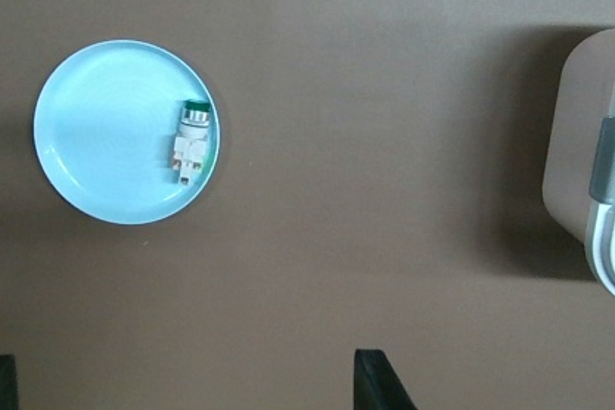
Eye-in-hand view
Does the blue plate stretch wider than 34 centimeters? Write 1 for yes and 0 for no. 0
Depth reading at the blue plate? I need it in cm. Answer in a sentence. The range from the camera to the blue plate is 57.5 centimeters.
